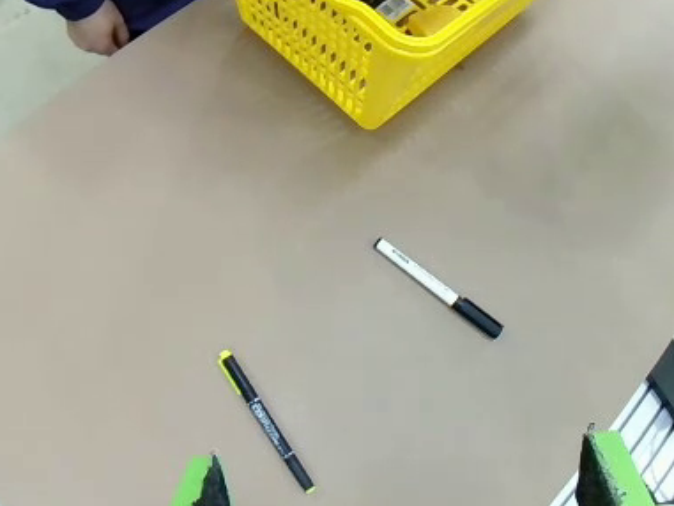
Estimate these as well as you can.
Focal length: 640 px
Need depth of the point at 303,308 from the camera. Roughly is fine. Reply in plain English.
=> Relative to the camera, the point at 303,308 sits at a depth of 54 centimeters.
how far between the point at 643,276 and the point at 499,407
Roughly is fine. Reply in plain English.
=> The straight-line distance between the point at 643,276 and the point at 499,407 is 21 centimeters.
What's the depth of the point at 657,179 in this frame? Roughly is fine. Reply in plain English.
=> Measured from the camera, the point at 657,179 is 64 centimeters away.
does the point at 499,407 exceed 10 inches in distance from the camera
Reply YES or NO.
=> YES
